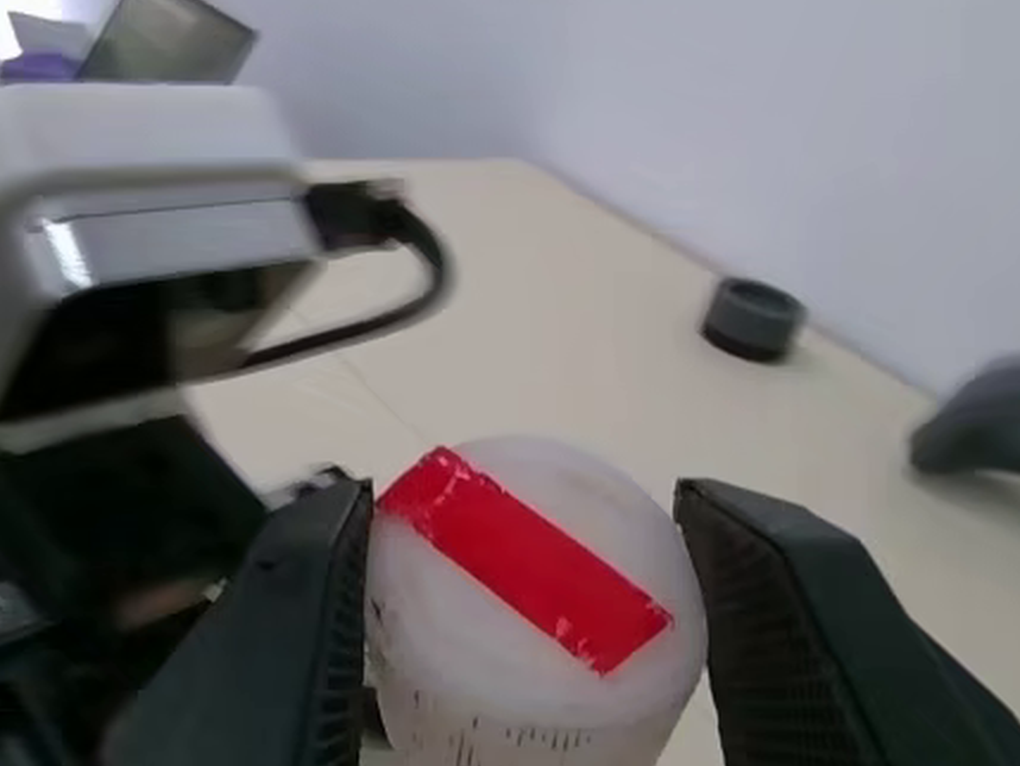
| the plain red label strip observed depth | 9 cm |
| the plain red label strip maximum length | 3 cm |
